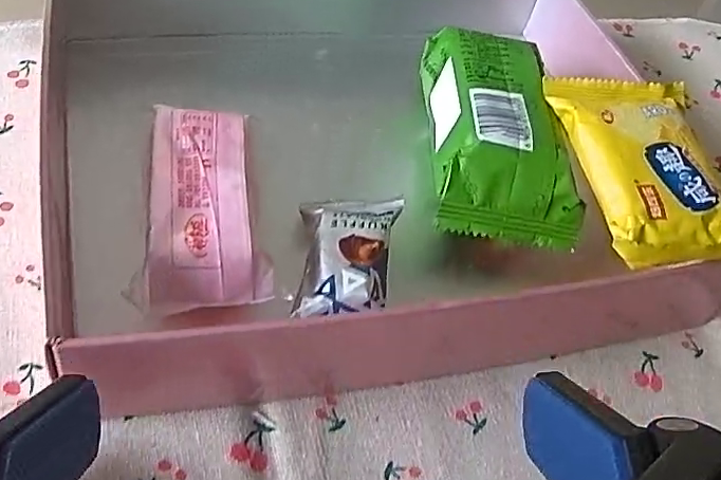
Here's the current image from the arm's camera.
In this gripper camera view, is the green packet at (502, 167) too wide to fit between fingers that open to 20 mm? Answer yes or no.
yes

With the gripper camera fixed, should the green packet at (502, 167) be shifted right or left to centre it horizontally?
left

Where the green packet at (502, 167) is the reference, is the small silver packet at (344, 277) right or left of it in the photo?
left

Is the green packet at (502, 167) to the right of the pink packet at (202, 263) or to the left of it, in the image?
right

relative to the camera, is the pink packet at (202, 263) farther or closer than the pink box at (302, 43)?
closer

